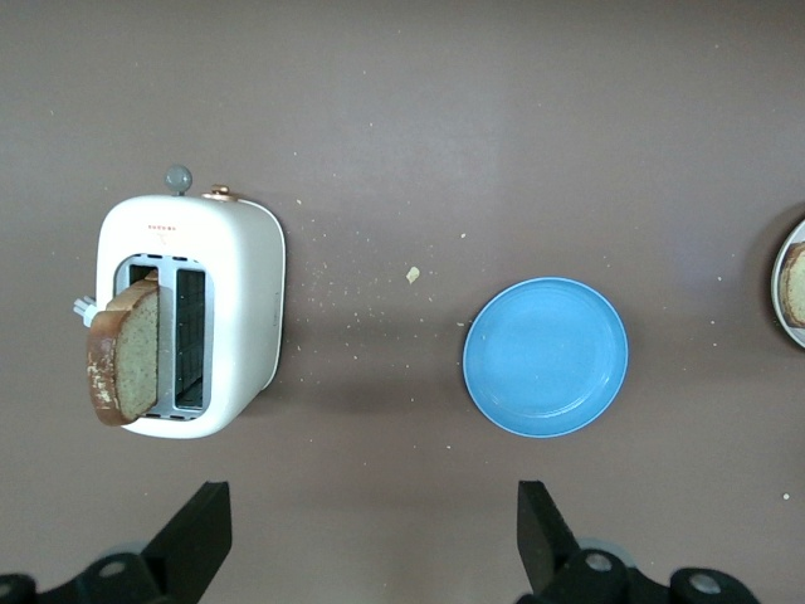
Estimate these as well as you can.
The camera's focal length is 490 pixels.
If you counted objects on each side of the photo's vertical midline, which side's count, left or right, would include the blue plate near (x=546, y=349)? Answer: right
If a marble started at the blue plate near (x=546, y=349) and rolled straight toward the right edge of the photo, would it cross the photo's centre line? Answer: no
